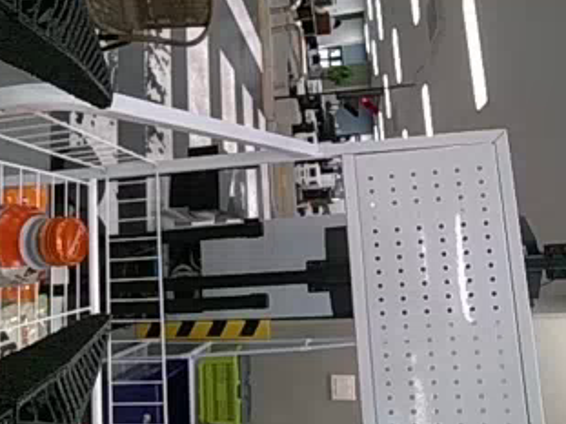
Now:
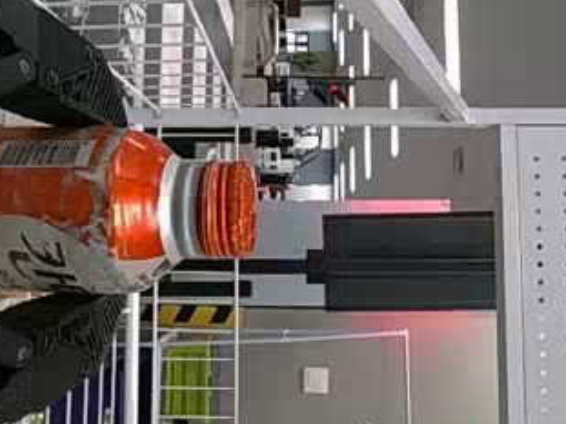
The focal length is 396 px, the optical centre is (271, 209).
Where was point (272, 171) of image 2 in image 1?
[313, 187]
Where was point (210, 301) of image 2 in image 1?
[236, 315]
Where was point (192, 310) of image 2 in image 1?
[222, 324]
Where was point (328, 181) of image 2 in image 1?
hidden
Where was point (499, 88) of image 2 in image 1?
[522, 84]
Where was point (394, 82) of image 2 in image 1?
[424, 88]
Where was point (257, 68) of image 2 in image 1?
[289, 88]
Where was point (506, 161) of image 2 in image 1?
[348, 181]
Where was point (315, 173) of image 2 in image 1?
hidden
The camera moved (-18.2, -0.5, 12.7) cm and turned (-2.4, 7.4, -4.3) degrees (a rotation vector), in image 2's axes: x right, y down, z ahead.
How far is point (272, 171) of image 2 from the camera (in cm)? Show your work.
Match in image 1: (313, 187)
Lens distortion: small
With the camera's turn undone = (313, 187) rotated by (2.4, -7.4, 4.3) degrees = (264, 172)
Disparity in x = 264 − 272 = -8 px, too small to triangulate
Estimated depth ≈ 860.9 cm
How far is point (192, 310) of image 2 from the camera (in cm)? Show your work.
Match in image 1: (222, 324)
Lens distortion: small
With the camera's turn undone = (222, 324) rotated by (2.4, -7.4, 4.3) degrees = (162, 303)
Disparity in x = 162 − 192 = -30 px
Pixels from centre = 162 − 271 = -109 px
Depth = (focal length × move right − pixels from centre × move ahead) ÷ disparity = (396 × (-18.2) − (-109) × 12.7) ÷ (-30) = (-7207.2 − (-1384.3)) ÷ (-30) = -5822.9 ÷ (-30) = 194.1 cm
